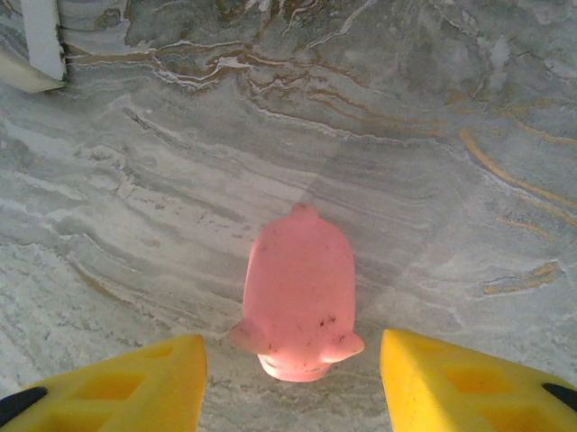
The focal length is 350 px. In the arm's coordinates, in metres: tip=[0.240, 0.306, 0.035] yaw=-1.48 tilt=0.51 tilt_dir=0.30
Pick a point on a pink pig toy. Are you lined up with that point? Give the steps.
Pink pig toy: pixel (297, 323)
Going straight down, the gripper lands at: (293, 349)
Offset right in the picture ≈ 0.002 m
Offset up in the picture ≈ 0.009 m
Picture right, in the arm's axes = (cos(yaw), sin(yaw)) = (cos(-1.48), sin(-1.48)) = (0.091, -0.996)
Picture up, in the arm's axes = (-sin(yaw), cos(yaw)) = (0.996, 0.091)
Move = offset right × picture right + offset up × picture up = 0.002 × (0.091, -0.996) + 0.009 × (0.996, 0.091) = (0.009, -0.001) m
Target = tip + move = (0.240, 0.306) + (0.009, -0.001) = (0.249, 0.305) m
Length of the move = √(0.009² + (-0.001)²) = 0.009 m
Lined up (within 0.02 m)? 0.009 < 0.02, so yes
